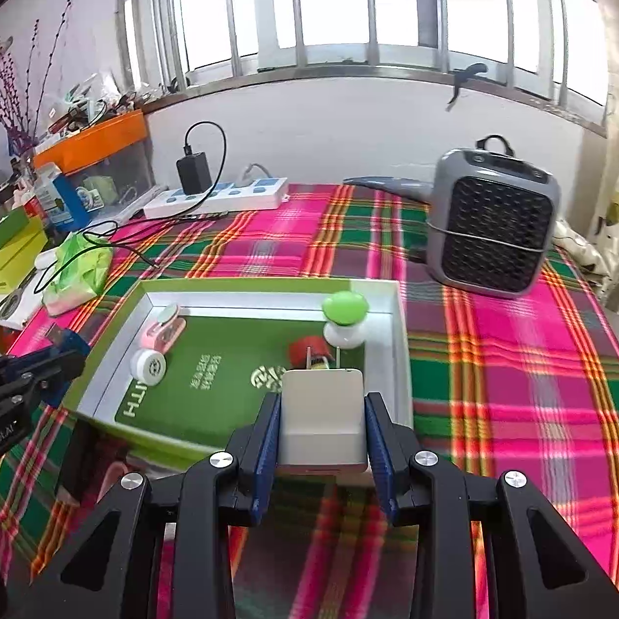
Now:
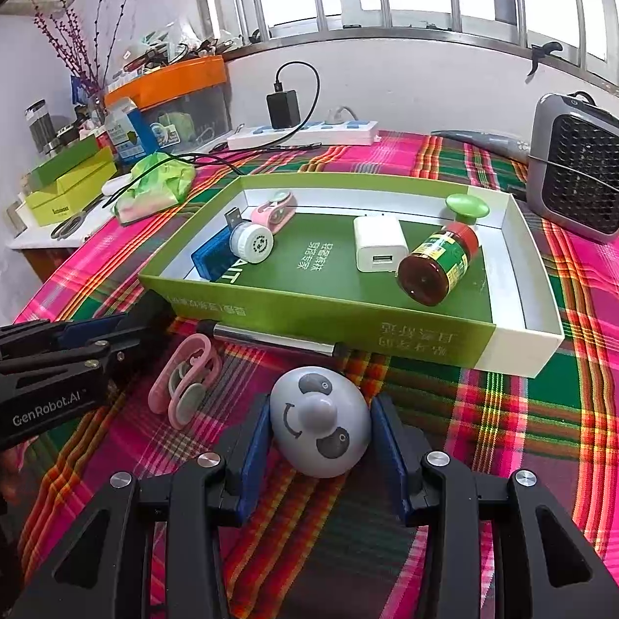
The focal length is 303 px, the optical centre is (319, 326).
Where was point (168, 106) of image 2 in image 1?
[90, 170]
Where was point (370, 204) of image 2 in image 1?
[260, 303]
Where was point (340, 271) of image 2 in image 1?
[227, 388]
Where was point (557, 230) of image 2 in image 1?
[458, 298]
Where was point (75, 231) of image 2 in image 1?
[14, 313]
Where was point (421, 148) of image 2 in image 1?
[329, 205]
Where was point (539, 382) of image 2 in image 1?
hidden
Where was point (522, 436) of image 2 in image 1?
[380, 540]
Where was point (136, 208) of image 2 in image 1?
[61, 302]
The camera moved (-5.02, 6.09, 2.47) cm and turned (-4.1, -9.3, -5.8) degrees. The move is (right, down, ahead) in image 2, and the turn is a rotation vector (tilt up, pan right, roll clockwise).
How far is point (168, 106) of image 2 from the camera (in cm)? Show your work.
Match in image 1: (90, 170)
Lens distortion: too large to triangulate
Estimated depth: about 44.9 cm
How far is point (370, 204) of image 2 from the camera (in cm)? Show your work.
Match in image 1: (260, 303)
Lens distortion: too large to triangulate
Estimated depth: about 23.6 cm
